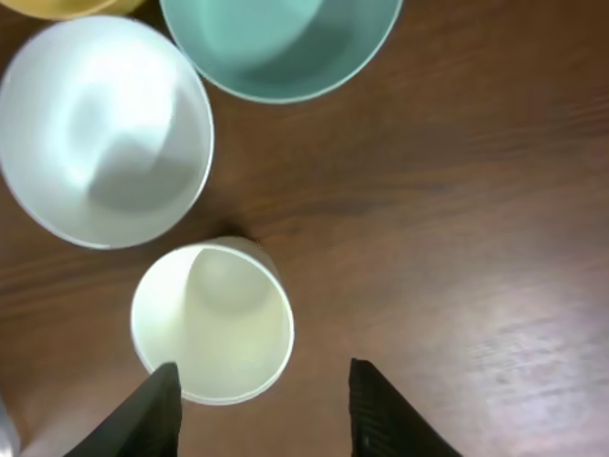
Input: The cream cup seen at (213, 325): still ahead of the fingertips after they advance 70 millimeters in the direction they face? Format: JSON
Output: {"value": true}
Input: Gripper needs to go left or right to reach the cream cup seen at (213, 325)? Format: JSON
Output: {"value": "left"}
